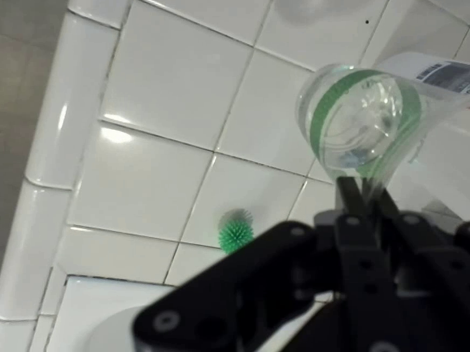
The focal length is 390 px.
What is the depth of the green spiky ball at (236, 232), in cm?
42.3
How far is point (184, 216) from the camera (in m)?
0.421
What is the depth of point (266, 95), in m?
0.396
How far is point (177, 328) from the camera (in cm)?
8.3
